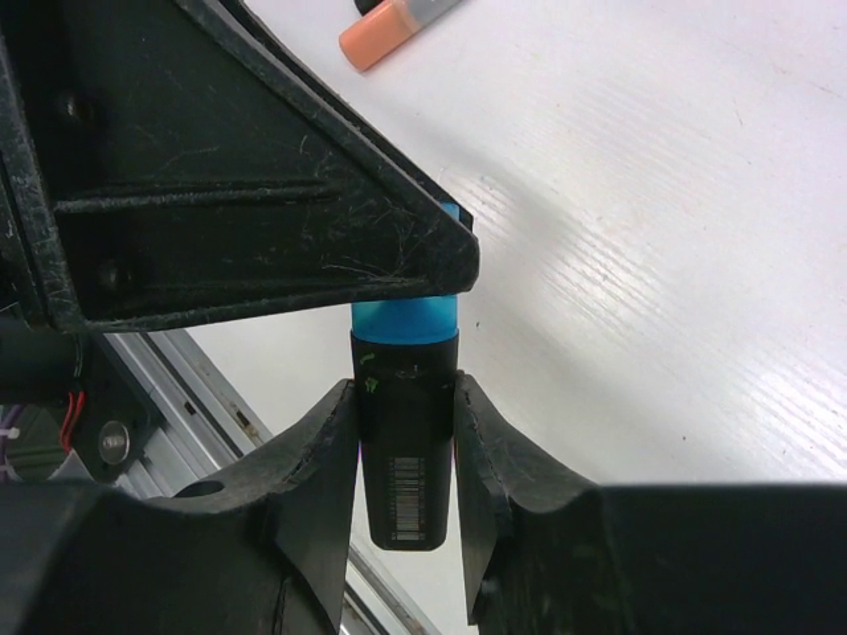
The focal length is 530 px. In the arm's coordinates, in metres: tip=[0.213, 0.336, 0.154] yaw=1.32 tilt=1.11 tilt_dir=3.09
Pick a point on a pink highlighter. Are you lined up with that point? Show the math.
Pink highlighter: at (368, 49)
Going straight down, the gripper lands at: (407, 388)
Gap right in the picture ≈ -0.071 m
Gap up in the picture ≈ 0.207 m
Picture right, in the arm's axes = (cos(yaw), sin(yaw)) = (cos(1.32), sin(1.32)) = (0.248, 0.969)
Picture up, in the arm's axes = (-sin(yaw), cos(yaw)) = (-0.969, 0.248)
Move = gap right * picture right + gap up * picture up = -0.071 * (0.248, 0.969) + 0.207 * (-0.969, 0.248) = (-0.218, -0.017) m
New position = tip + move = (0.213, 0.336) + (-0.218, -0.017) = (-0.005, 0.319) m
Distance to move = sqrt((-0.218)^2 + (-0.017)^2) = 0.219 m
Lined up (within 0.02 m)? 0.219 >= 0.02, so no
